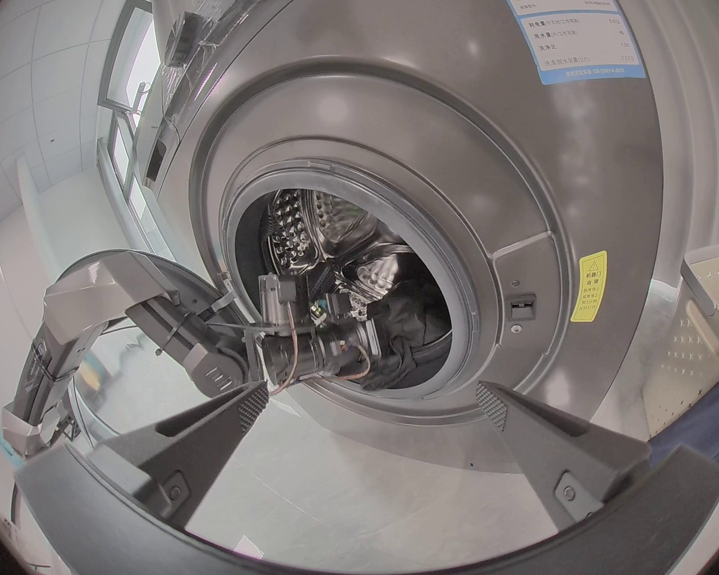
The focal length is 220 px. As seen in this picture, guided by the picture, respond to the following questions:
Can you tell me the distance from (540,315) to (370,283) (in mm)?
468

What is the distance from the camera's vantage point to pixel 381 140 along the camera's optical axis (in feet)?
0.393

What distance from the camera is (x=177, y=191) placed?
0.247 meters

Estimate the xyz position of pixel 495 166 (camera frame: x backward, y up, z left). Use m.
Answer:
(-0.098, 0.064, -0.073)

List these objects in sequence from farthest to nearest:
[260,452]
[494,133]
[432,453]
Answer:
[260,452] → [432,453] → [494,133]

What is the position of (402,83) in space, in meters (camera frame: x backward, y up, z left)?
(-0.091, 0.109, -0.022)

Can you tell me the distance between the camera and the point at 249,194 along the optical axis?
190mm

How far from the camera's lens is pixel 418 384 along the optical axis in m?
0.255

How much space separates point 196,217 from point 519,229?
364 mm

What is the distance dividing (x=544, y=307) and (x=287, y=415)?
0.820 m

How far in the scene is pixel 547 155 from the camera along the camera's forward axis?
0.259 ft

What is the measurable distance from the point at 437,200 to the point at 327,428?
0.682 m

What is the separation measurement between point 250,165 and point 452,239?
0.184 m

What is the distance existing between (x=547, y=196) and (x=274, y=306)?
0.796 ft

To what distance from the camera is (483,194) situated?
0.112 metres

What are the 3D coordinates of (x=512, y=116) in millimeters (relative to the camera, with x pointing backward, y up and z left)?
(-77, 83, -75)

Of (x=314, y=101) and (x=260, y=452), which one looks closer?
(x=314, y=101)

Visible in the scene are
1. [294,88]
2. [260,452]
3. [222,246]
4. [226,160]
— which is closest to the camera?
[294,88]

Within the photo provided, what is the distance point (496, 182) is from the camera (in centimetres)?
10.3

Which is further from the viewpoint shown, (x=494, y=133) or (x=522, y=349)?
(x=522, y=349)

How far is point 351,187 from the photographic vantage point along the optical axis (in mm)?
142

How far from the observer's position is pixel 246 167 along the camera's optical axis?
180 mm

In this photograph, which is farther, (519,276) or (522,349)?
(522,349)
